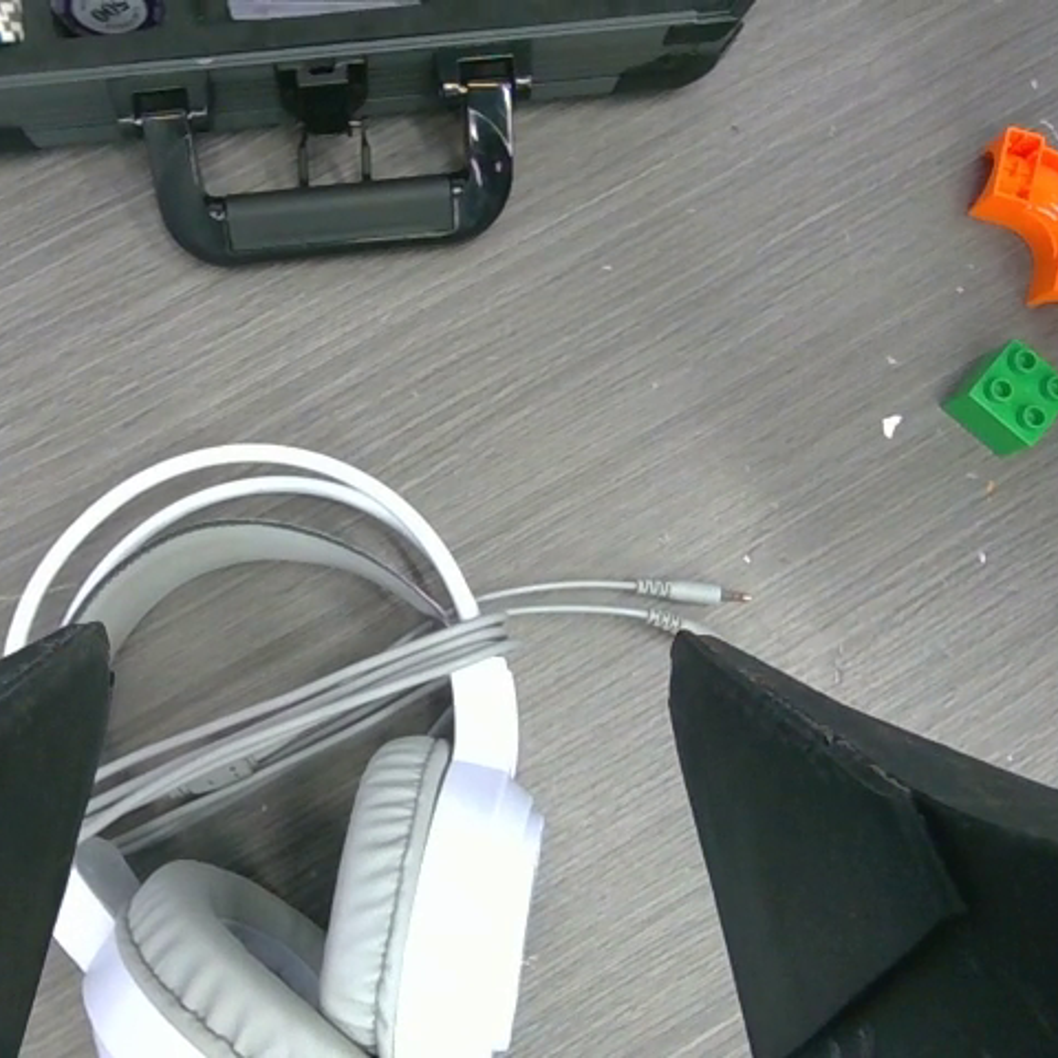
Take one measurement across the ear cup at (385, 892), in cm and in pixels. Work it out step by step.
Real span ~ 2.0 cm
Endpoints: (339, 883), (412, 898)
Apparent span = sqrt((412 - 339)**2 + (898 - 883)**2) = 75 px
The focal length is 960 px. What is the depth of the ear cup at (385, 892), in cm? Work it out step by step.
Depth = focal length * real span / apparent span = 960 * 2.0 / 75 = 25.6 cm
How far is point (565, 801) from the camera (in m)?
0.359
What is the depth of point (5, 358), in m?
0.381
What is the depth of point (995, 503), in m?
0.380
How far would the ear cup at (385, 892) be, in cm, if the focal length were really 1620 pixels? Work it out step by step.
Depth = focal length * real span / apparent span = 1620 * 2.0 / 75 = 43.2 cm
